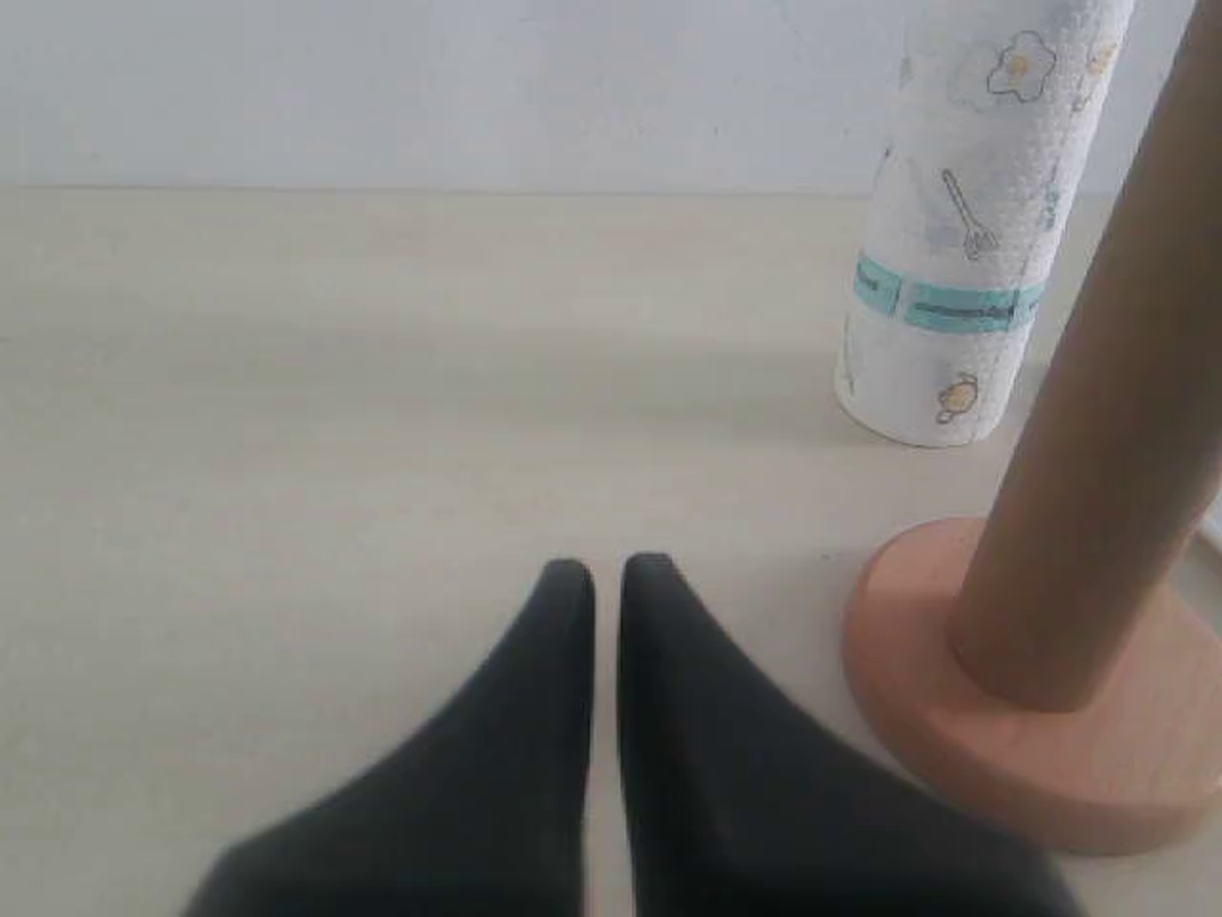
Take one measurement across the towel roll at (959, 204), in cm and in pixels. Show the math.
Actual size: about 7.8 cm
Endpoints: (877, 179), (1062, 235)
Apparent size = sqrt((1062 - 877)^2 + (235 - 179)^2) = 193 px
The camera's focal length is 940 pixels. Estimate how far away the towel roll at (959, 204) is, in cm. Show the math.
Distance = focal length * actual size / apparent size = 940 * 7.8 / 193 = 38.0 cm
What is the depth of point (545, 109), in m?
0.622
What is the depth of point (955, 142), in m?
0.368
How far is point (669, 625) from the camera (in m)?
0.096
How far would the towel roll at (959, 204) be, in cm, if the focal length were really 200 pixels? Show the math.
Distance = focal length * actual size / apparent size = 200 * 7.8 / 193 = 8.1 cm
